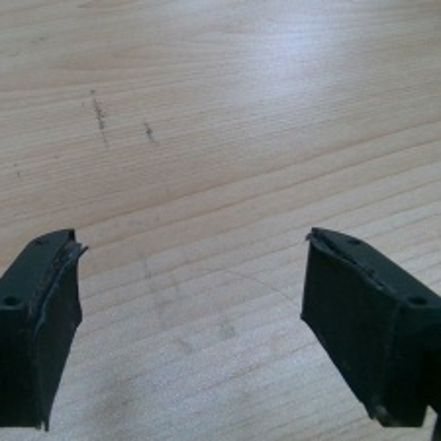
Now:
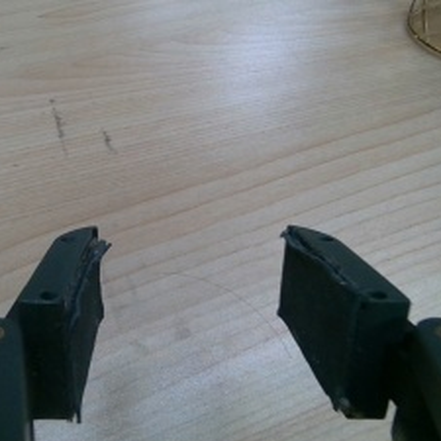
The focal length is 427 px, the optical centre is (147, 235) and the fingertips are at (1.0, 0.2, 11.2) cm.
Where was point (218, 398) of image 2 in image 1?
[264, 401]
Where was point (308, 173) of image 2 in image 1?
[360, 168]
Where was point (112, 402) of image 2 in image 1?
[151, 402]
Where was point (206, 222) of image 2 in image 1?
[253, 217]
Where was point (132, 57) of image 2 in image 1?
[173, 48]
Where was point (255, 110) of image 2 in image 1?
[302, 102]
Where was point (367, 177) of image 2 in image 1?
[424, 173]
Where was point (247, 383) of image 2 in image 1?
[296, 386]
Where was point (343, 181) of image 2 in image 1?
[398, 177]
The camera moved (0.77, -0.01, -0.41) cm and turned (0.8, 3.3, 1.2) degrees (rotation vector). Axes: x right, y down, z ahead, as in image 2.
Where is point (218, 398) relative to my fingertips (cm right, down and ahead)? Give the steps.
Same point in image 1: (264, 401)
Lens distortion: small
With the camera's turn undone = (264, 401) rotated by (-0.8, -3.3, -1.2) degrees = (242, 403)
Disparity in x = 242 - 218 = 24 px
Pixels from centre = 242 - 147 = 95 px
Depth = (focal length * move right - pixels from centre * move ahead) / disparity = (427 * 0.77 - 95 * (-0.41)) / 24 = (328.79 - (-38.95)) / 24 = 367.74 / 24 = 15.3 cm
Right of the camera = (x - centre x) * depth / focal length = (218 - 147) * 15.3 / 427 = 2.5 cm
Down from the camera = (y - centre y) * depth / focal length = (398 - 235) * 15.3 / 427 = 5.8 cm
Offset = (right, down, depth) - fingertips = (2.5, 5.8, 15.3) - (1.0, 0.2, 11.2) = (1.5, 5.6, 4.1) cm
Would closing now pinch that exact spot? no
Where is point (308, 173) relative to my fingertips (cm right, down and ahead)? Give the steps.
Same point in image 1: (360, 168)
Lens distortion: small, but there's too little parallax to triangulate reliably
Depth by eye ~ 19.6 cm
Right of the camera = (x - centre x) * depth / focal length = (308 - 147) * 19.6 / 427 = 7.4 cm
Down from the camera = (y - centre y) * depth / focal length = (173 - 235) * 19.6 / 427 = -2.8 cm
Offset = (right, down, depth) - fingertips = (7.4, -2.8, 19.6) - (1.0, 0.2, 11.2) = (6.4, -3.0, 8.4) cm
Would closing now pinch that exact spot? no
